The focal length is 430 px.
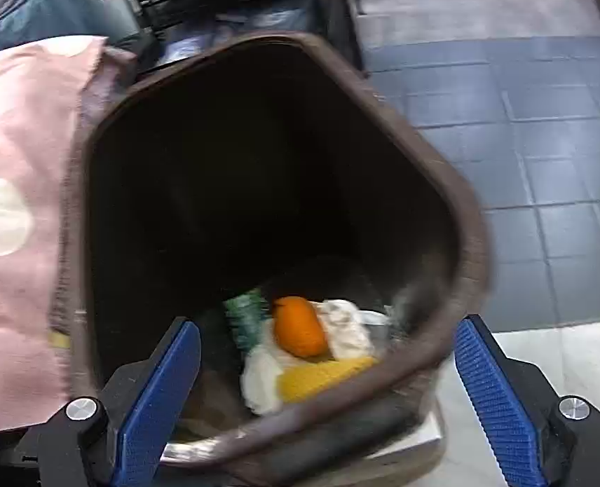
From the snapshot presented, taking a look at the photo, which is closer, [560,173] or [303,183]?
[303,183]

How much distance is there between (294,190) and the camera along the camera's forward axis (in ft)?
1.439

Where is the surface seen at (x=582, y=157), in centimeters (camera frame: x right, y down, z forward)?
(71.9, -21.1, 91.4)

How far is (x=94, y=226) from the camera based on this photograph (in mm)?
260

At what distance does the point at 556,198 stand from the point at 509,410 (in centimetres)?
98.0

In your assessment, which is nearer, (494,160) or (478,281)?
(478,281)

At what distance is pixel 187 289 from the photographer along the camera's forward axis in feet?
1.386

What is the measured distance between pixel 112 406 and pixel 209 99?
1.032 ft

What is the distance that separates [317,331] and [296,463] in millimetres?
266

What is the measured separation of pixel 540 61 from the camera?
1.176 m

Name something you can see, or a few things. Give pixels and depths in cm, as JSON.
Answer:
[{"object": "green wrapper", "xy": [248, 315], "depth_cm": 47.2}]

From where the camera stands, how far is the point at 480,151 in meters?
1.028

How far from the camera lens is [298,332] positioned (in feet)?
1.358

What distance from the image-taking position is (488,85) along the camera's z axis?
46.14 inches

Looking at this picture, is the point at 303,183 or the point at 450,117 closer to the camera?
the point at 303,183

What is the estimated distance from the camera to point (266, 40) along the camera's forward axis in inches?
12.59

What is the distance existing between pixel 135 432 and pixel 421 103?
1.279m

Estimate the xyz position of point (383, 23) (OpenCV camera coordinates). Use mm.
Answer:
(361, -976, 1717)
